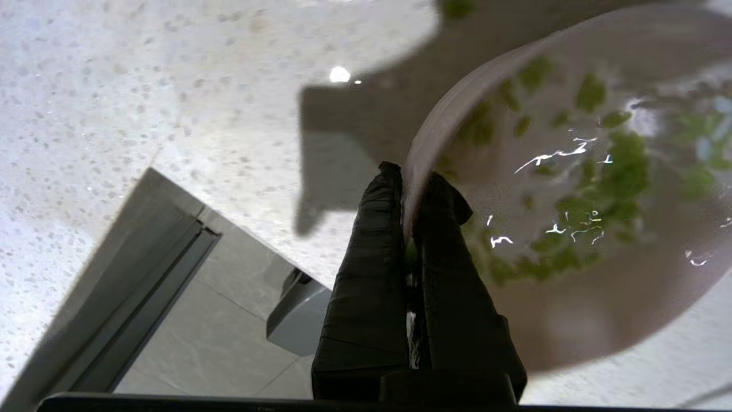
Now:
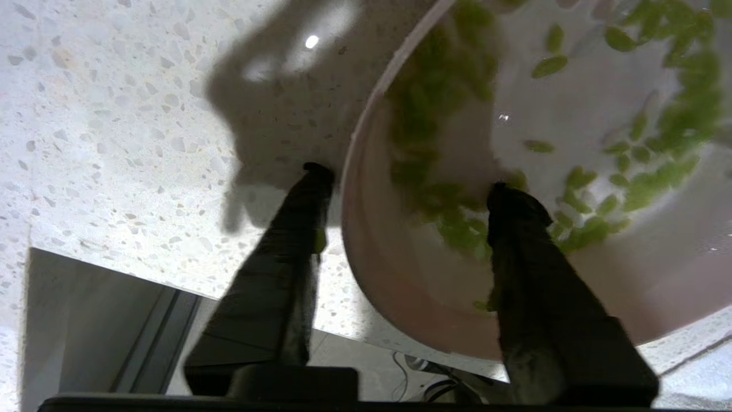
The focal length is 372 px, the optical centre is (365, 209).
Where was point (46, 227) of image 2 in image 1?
[172, 152]
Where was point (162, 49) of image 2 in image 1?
[332, 37]
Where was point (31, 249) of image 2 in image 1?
[149, 169]
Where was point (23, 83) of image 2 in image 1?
[219, 37]
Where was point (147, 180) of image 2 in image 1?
[272, 133]
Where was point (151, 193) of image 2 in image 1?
[269, 144]
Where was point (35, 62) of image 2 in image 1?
[235, 24]
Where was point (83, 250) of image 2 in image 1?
[190, 180]
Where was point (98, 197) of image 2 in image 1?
[227, 136]
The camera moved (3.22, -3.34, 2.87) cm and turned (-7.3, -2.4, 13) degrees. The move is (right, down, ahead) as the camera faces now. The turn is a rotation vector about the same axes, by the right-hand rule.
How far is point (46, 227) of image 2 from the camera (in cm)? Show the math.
Same point in image 1: (172, 152)
Lens distortion: small
With the camera's turn undone = (172, 152) rotated by (7.3, 2.4, -13) degrees = (175, 148)
Disparity in x = 175 - 46 = 129 px
Pixels from centre = 175 - 365 = -190 px
Depth = (focal length · move right - pixels from centre · move ahead) / disparity = (372 · 3.22 - (-190) · 2.87) / 129 = (1197.84 - (-545.3)) / 129 = 1743.14 / 129 = 13.5 cm
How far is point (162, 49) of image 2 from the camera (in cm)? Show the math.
Same point in image 1: (332, 37)
Lens distortion: small
With the camera's turn undone = (332, 37) rotated by (7.3, 2.4, -13) degrees = (300, -12)
Disparity in x = 300 - 162 = 138 px
Pixels from centre = 300 - 365 = -65 px
Depth = (focal length · move right - pixels from centre · move ahead) / disparity = (372 · 3.22 - (-65) · 2.87) / 138 = (1197.84 - (-186.55)) / 138 = 1384.39 / 138 = 10.0 cm
